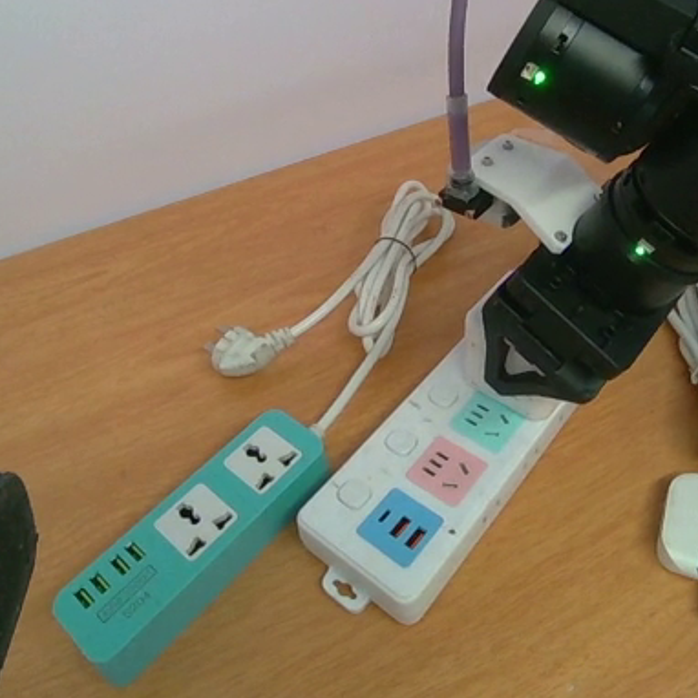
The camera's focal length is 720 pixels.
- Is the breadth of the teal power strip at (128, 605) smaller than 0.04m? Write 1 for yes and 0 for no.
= 0
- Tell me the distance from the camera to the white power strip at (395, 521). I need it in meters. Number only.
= 0.372
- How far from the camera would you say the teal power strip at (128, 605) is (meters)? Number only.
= 0.348
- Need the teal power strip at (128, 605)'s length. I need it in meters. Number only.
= 0.156
